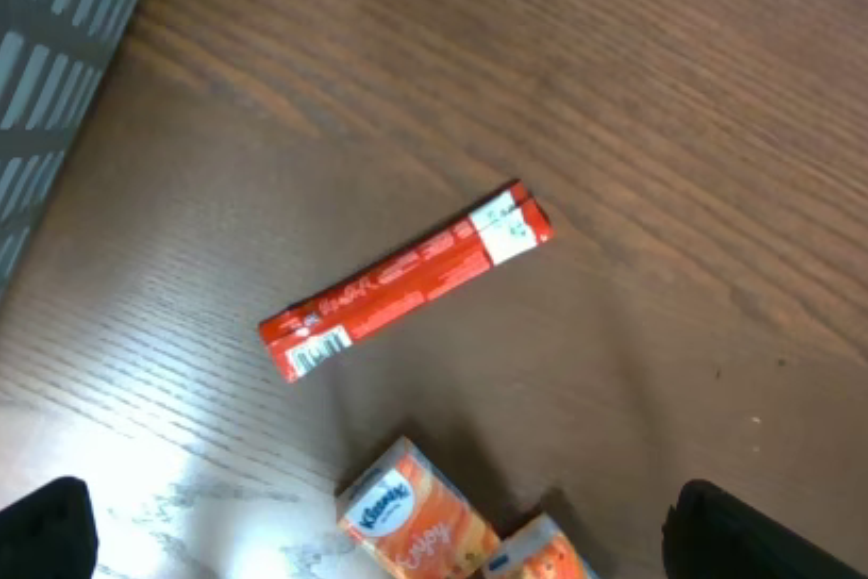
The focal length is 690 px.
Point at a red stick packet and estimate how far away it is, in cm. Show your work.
Pixel: (505, 228)
Endpoints: (273, 354), (539, 207)
Apparent size = √((539 - 273)² + (354 - 207)²) = 304 px
Real size ≈ 15.7 cm
Depth = focal length × real size / apparent size = 690 × 15.7 / 304 = 35.6 cm
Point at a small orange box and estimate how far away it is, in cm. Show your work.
Pixel: (405, 514)
Endpoints: (364, 472), (466, 578)
Apparent size = √((466 - 364)² + (578 - 472)²) = 147 px
Real size ≈ 7.9 cm
Depth = focal length × real size / apparent size = 690 × 7.9 / 147 = 37.1 cm
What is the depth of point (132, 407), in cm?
36.1
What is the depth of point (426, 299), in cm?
35.7
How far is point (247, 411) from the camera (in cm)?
36.7
